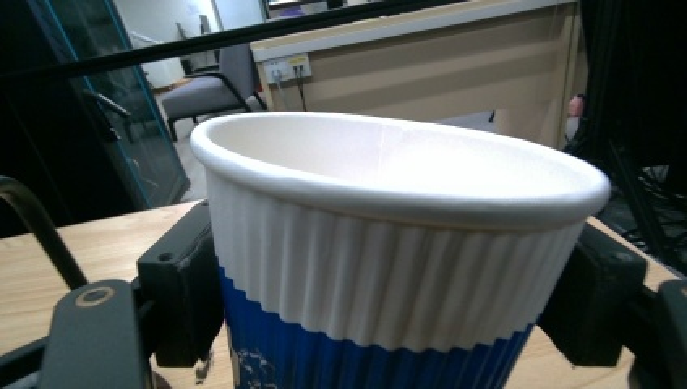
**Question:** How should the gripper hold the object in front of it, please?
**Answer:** Gently, so its thin sides aren't crushed

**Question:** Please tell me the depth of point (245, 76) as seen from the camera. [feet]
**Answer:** 10.5ft

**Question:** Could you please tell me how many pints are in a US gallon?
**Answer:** 8 pints

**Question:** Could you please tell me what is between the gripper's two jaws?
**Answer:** A paper cup

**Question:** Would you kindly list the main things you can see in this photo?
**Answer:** Paper cup, black gripper jaws, wooden tabletop, grey chair, power outlet, cables

